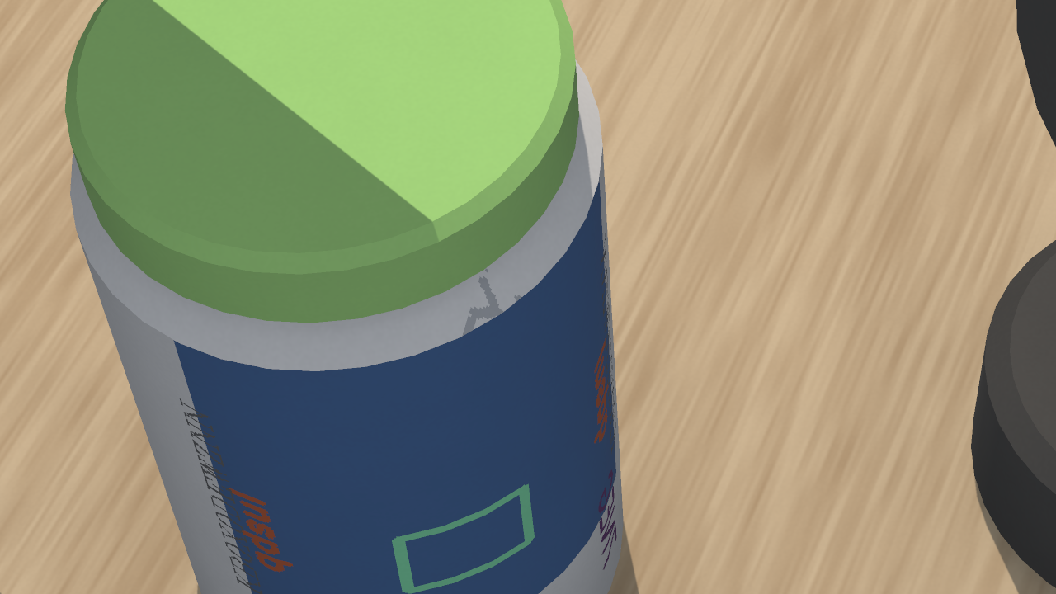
<question>What is the depth value of pixel (1027, 64), in metres?</question>
<answer>0.362</answer>
<question>What is the depth value of pixel (315, 358), in metres?</question>
<answer>0.327</answer>
<question>What distance separates pixel (582, 502) from pixel (315, 358), in metres?</question>
<answer>0.078</answer>
<question>What distance separates pixel (355, 567) from the camera, in metres?</question>
<answer>0.370</answer>
<question>Pixel (582, 502) closer than pixel (343, 278)?</question>
<answer>No</answer>
<question>Give me the range from the camera to pixel (330, 460). Use metres.</question>
<answer>0.346</answer>
<question>How far apart are pixel (1027, 64) and pixel (907, 444) in real space, point to point, in metres?</question>
<answer>0.106</answer>
